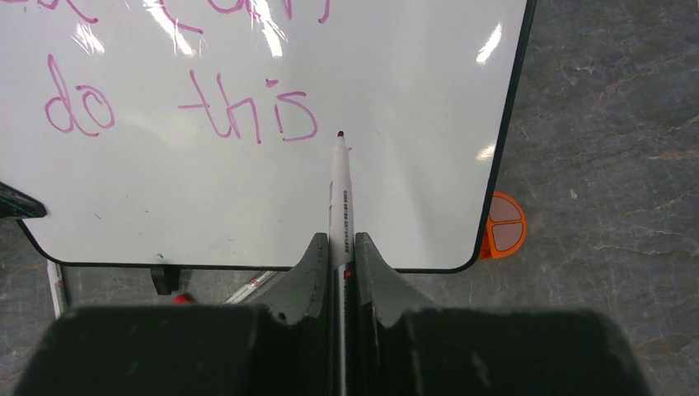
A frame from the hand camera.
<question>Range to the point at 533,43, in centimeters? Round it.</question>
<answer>roughly 41 centimeters</answer>
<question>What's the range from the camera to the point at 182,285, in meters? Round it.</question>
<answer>roughly 0.36 meters</answer>
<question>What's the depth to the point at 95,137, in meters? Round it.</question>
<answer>roughly 0.27 meters</answer>
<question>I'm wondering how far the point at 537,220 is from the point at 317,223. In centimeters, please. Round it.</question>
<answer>roughly 23 centimeters</answer>
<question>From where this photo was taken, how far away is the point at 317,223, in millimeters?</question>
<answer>roughly 307 millimeters</answer>
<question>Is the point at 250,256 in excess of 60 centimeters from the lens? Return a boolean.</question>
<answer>false</answer>
